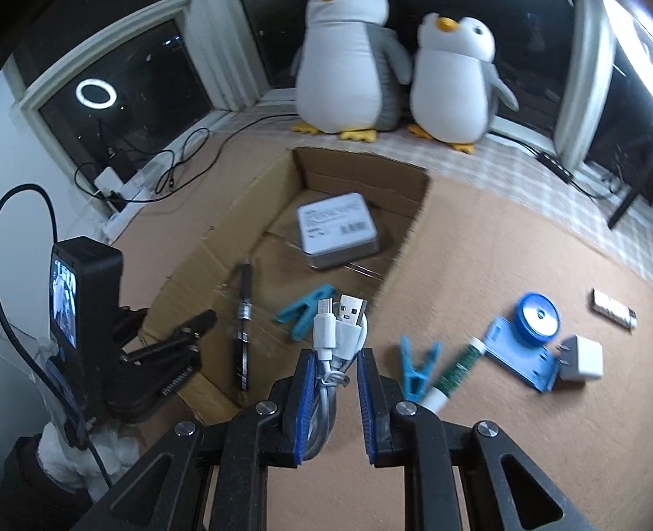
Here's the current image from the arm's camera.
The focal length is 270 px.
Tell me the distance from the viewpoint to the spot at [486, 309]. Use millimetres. 204 millimetres
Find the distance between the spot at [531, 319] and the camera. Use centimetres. 17.3 centimetres
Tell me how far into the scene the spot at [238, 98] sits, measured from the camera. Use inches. 21.9 inches
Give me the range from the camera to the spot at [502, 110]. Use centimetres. 33.0 centimetres
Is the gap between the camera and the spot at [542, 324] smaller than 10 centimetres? no
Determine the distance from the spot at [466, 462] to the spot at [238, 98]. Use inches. 29.3 inches
